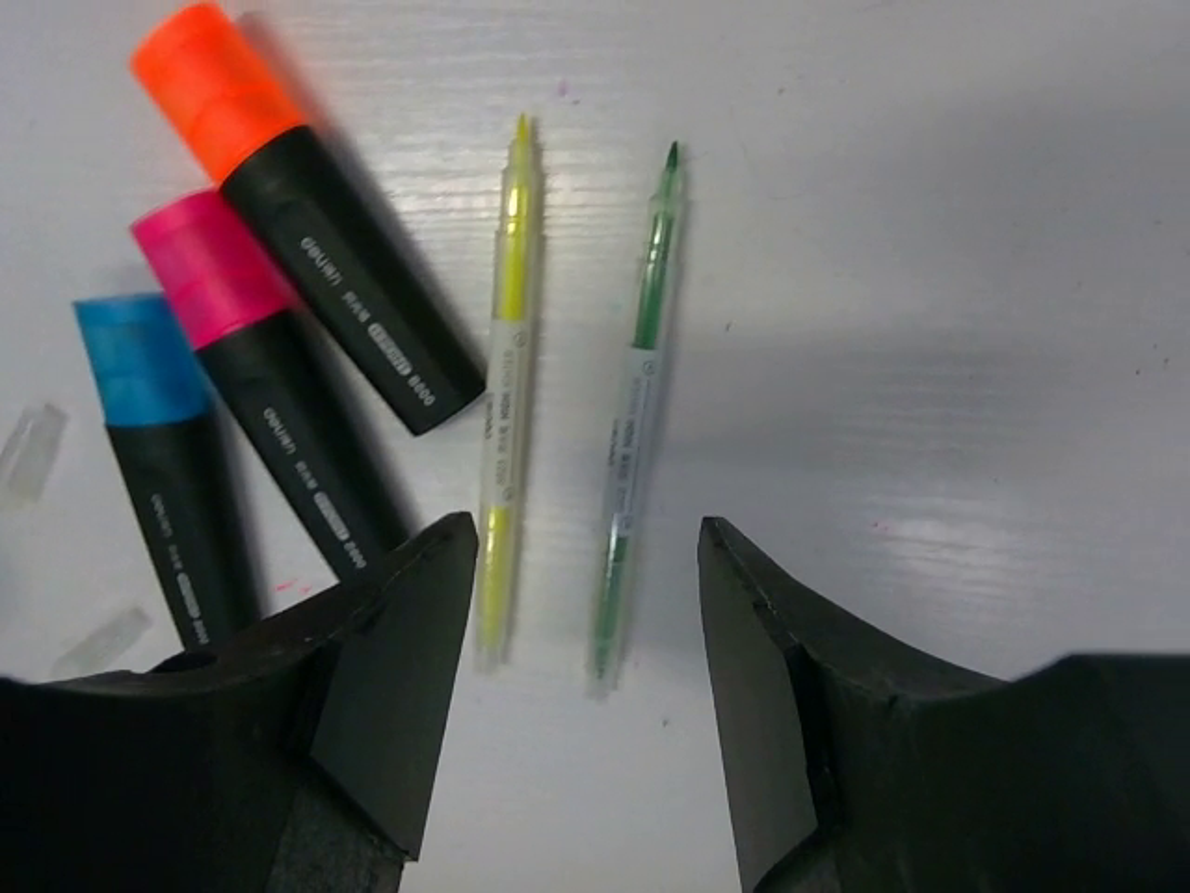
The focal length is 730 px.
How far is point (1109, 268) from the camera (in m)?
0.159
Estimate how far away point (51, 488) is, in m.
0.214
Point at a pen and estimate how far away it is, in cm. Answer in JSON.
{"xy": [642, 361], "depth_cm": 17.5}
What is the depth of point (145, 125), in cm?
17.9
